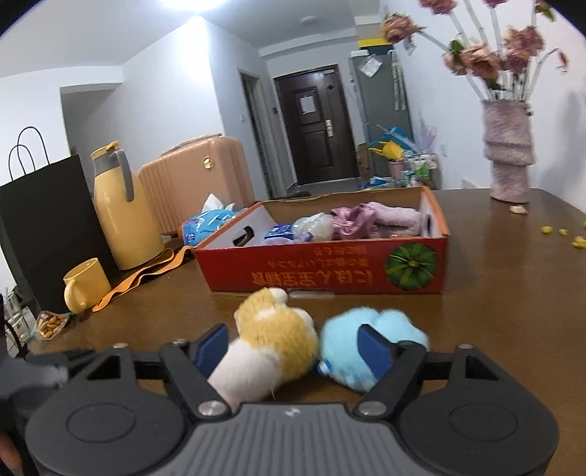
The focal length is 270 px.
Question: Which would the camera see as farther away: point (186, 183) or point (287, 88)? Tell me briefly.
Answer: That's point (287, 88).

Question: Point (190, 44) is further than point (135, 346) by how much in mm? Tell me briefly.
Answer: Around 1824 mm deeper.

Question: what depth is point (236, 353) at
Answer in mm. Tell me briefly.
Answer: Roughly 198 mm from the viewpoint.

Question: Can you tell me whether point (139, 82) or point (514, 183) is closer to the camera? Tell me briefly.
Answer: Point (514, 183) is closest.

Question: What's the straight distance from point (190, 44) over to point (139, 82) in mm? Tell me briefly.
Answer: That's roughly 863 mm.

